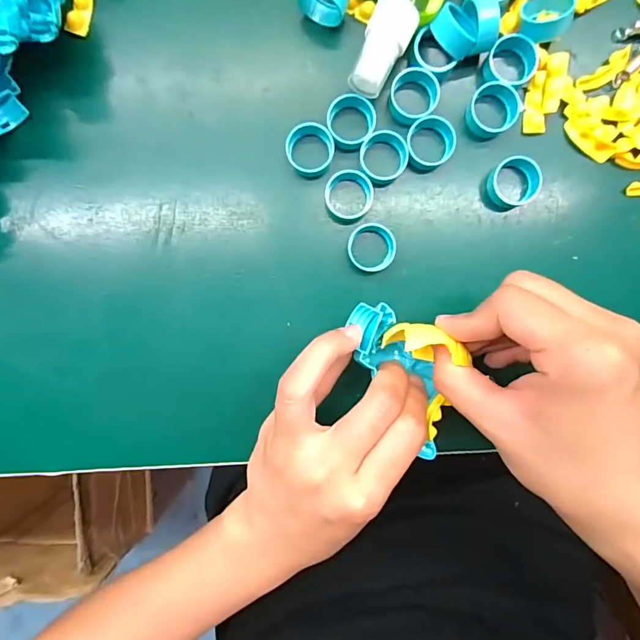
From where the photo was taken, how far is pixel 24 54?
228mm

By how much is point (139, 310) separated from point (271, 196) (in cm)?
10.0

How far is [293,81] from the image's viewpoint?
235 millimetres

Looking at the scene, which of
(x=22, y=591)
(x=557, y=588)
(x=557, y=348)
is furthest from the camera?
(x=22, y=591)

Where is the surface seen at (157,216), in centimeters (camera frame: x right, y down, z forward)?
(-9.1, -5.8, 23.9)

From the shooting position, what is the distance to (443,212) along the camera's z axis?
0.786ft

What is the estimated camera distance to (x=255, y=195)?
0.781 ft

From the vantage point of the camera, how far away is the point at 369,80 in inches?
8.58

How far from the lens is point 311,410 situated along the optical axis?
19.5 centimetres

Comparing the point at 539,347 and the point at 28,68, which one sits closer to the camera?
the point at 539,347

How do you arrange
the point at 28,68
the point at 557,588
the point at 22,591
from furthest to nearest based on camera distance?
the point at 22,591 > the point at 557,588 > the point at 28,68

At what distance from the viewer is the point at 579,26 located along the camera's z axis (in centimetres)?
23.4

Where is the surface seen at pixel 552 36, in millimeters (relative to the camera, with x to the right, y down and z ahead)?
(122, -148, 224)

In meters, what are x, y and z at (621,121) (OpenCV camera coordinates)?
(0.163, -0.107, 0.231)

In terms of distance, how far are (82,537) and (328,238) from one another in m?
0.611

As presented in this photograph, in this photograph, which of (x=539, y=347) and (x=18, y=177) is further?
(x=18, y=177)

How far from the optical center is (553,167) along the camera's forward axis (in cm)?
23.7

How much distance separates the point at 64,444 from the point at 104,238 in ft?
0.398

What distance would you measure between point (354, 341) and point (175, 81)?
175 millimetres

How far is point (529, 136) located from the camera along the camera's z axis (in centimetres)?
23.7

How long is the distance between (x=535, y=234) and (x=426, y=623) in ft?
0.839

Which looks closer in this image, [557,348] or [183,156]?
[557,348]

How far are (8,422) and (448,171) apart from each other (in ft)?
0.953
